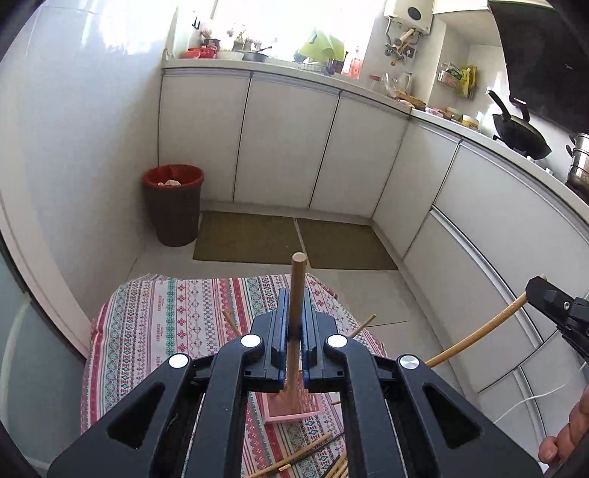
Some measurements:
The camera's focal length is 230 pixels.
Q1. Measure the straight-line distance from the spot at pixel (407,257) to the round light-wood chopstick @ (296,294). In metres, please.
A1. roughly 1.082 meters

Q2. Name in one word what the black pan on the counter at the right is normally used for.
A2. Cooking

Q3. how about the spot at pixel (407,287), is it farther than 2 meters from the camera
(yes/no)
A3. no

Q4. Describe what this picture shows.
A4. A black gripper holds an upright wooden stick above a pink holder on a patterned cloth, with more sticks nearby and a kitchen with white cabinets, a counter and a dark bin behind.

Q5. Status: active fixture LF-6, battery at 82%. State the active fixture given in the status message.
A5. The active fixture is LF-6.

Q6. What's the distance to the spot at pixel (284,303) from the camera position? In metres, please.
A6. roughly 0.108 meters

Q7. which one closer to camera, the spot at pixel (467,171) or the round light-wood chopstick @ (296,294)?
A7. the round light-wood chopstick @ (296,294)

